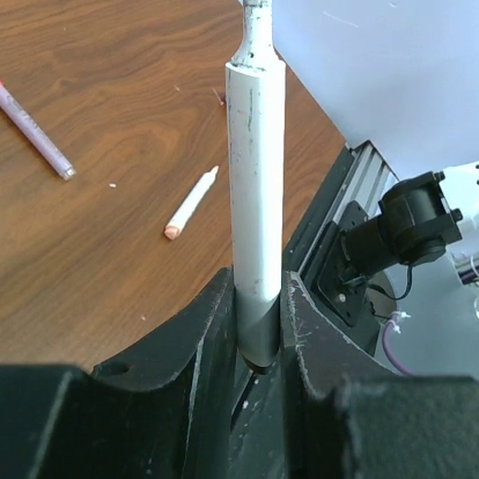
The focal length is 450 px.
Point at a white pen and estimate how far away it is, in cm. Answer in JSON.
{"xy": [256, 179], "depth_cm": 10.0}
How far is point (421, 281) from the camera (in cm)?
69.9
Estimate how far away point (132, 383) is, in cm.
6.4
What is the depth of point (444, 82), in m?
0.715
